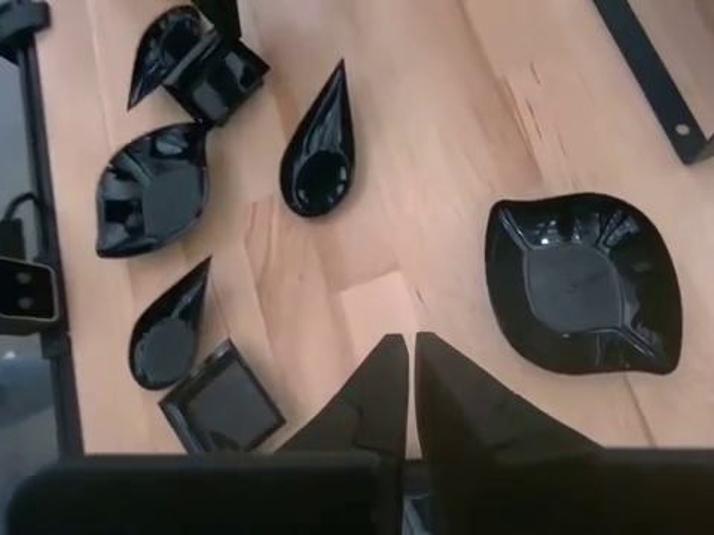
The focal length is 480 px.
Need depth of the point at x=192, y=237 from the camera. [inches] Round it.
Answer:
About 13 inches from the camera.
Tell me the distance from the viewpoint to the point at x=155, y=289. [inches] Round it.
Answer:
Its depth is about 13 inches.
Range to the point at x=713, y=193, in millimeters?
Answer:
243 millimeters.
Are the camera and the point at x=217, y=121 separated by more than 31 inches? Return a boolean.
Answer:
False
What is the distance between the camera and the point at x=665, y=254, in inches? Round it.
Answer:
About 9 inches.
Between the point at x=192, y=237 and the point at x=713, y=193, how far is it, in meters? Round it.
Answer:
My estimate is 0.31 meters.
